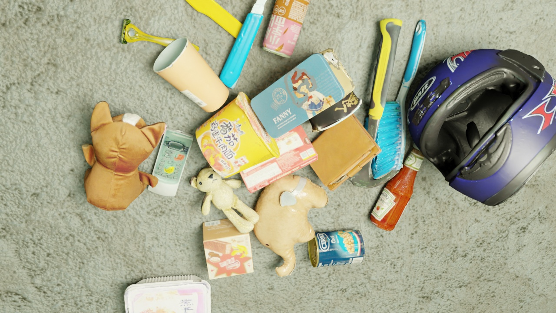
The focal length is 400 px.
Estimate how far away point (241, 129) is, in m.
0.68
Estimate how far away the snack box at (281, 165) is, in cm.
79.0
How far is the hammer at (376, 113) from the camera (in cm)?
76.3
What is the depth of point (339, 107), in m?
0.69
